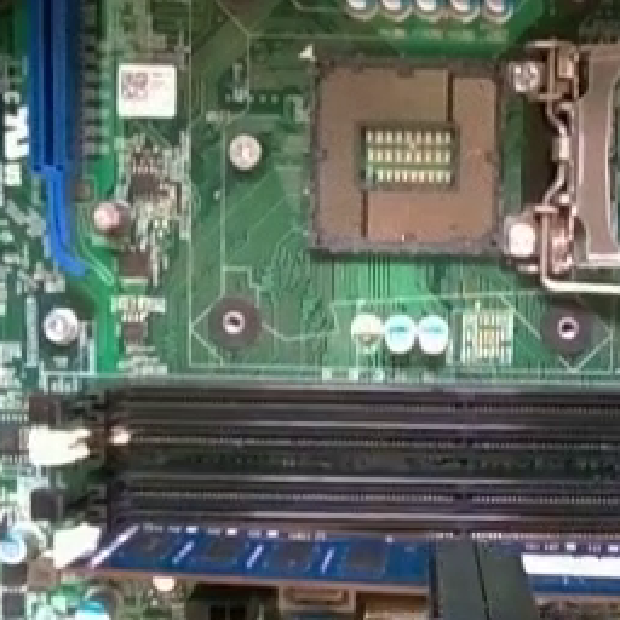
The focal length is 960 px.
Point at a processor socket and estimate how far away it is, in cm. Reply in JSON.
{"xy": [405, 153], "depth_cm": 21.2}
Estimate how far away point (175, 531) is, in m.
0.210
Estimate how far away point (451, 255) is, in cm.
21.5
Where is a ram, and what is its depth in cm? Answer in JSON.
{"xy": [308, 558], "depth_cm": 20.1}
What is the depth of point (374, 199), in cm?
21.3
